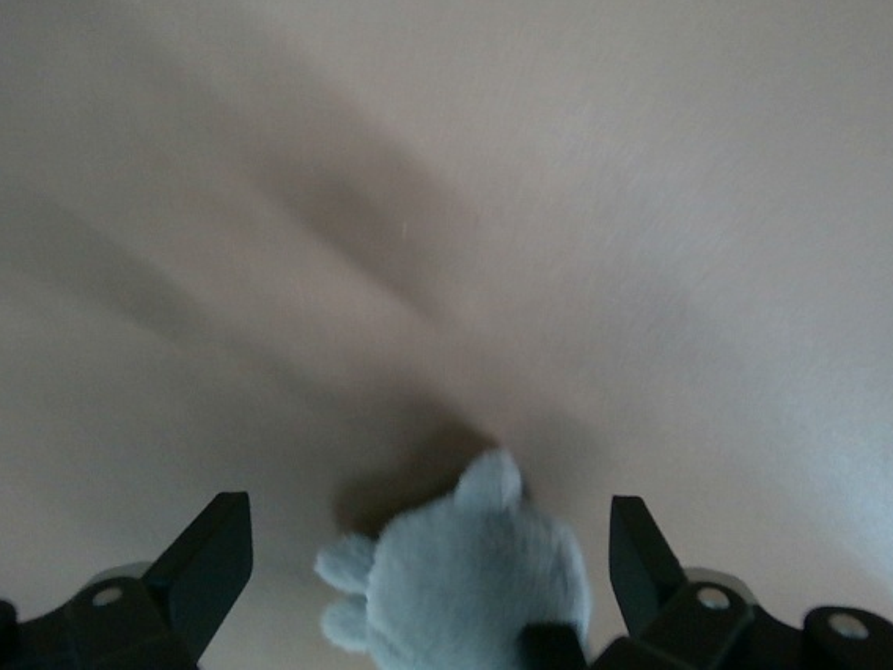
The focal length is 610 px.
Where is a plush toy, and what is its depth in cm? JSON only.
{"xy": [464, 576], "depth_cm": 19.8}
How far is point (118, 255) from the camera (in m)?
0.192
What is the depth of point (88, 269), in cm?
19.3
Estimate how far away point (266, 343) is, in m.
0.213
